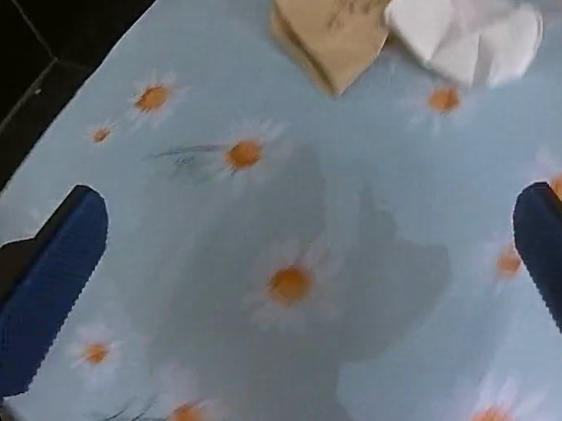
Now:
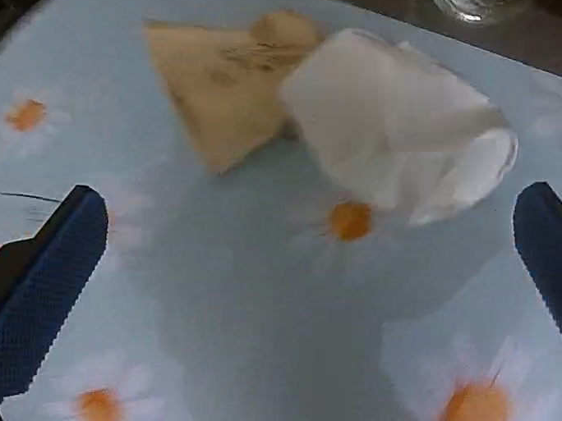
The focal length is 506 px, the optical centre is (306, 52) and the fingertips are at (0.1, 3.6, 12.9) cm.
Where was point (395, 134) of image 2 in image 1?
[468, 33]
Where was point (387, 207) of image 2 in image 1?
[468, 84]
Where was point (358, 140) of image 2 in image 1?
[446, 38]
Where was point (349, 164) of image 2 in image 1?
[443, 54]
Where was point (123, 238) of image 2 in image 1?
[274, 155]
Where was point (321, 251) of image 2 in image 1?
[431, 121]
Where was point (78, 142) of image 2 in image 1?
[207, 105]
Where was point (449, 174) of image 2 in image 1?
[504, 57]
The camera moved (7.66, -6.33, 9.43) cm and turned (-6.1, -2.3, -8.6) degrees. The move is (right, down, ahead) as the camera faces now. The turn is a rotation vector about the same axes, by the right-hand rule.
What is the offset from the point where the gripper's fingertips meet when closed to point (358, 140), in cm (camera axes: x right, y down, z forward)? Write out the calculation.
Match in image 1: (446, 38)
Lens distortion: small
With the camera's turn undone = (446, 38) rotated by (6.1, 2.3, 8.6) degrees = (474, 7)
Parallax in y = 7 - 140 = -133 px
Pixels from centre = 7 - 52 = -45 px
Depth = (focal length * move down - pixels from centre * move ahead) / parallax = (506 * (-6.33) - (-45) * 9.43) / (-133) = (-3202.98 - (-424.35)) / (-133) = -2778.63 / (-133) = 20.9 cm
Right of the camera = (x - centre x) * depth / focal length = (358 - 306) * 20.9 / 506 = 2.1 cm
Down from the camera = (y - centre y) * depth / focal length = (140 - 52) * 20.9 / 506 = 3.6 cm
Offset = (right, down, depth) - fingertips = (2.1, 3.6, 20.9) - (0.1, 3.6, 12.9) = (2.0, 0.0, 8.0) cm
Would the fingertips close on that exact spot? no
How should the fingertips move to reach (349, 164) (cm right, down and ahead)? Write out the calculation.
Match in image 1: (443, 54)
Lens distortion: small
With the camera's turn undone = (443, 54) rotated by (6.1, 2.3, 8.6) degrees = (468, 22)
Parallax in y = 22 - 164 = -142 px
Pixels from centre = 22 - 52 = -30 px
Depth = (focal length * move down - pixels from centre * move ahead) / parallax = (506 * (-6.33) - (-30) * 9.43) / (-142) = (-3202.98 - (-282.9)) / (-142) = -2920.08 / (-142) = 20.6 cm
Right of the camera = (x - centre x) * depth / focal length = (349 - 306) * 20.6 / 506 = 1.8 cm
Down from the camera = (y - centre y) * depth / focal length = (164 - 52) * 20.6 / 506 = 4.6 cm
Offset = (right, down, depth) - fingertips = (1.8, 4.6, 20.6) - (0.1, 3.6, 12.9) = (1.7, 1.0, 7.7) cm
Would the fingertips close on that exact spot? no
